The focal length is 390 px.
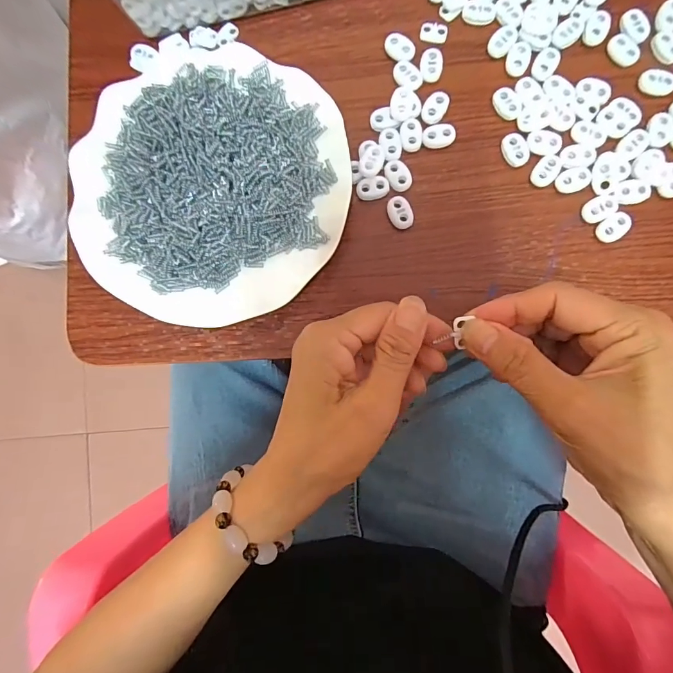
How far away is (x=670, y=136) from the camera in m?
0.259

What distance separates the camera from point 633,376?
0.566 feet

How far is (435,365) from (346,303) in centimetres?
8.4

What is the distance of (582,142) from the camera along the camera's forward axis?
264 millimetres

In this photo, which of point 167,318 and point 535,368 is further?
point 167,318

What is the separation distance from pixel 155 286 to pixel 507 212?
0.245 m

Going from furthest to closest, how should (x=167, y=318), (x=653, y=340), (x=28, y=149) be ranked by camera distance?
(x=28, y=149) > (x=167, y=318) > (x=653, y=340)

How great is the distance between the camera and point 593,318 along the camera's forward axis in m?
0.184

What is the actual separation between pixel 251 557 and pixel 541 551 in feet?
1.033

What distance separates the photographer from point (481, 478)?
0.379 metres

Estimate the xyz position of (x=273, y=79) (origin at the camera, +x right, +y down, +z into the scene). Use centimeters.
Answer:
(-4.2, -17.4, 26.5)

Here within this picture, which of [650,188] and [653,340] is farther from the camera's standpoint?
[650,188]

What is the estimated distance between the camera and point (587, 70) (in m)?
0.268

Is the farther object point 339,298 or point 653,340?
point 339,298

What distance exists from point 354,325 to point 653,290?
0.212m

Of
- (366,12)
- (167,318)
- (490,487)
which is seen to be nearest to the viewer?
(167,318)

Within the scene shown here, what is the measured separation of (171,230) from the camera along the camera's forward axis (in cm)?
26.6

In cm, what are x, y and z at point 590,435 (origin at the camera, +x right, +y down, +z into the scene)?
(11.1, 4.3, 17.2)

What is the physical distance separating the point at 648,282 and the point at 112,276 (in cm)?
35.6

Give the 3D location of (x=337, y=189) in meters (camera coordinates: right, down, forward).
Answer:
(0.001, -0.097, 0.260)

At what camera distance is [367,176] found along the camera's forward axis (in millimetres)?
268

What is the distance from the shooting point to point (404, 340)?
0.195 m

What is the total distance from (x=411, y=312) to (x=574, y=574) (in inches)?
12.97
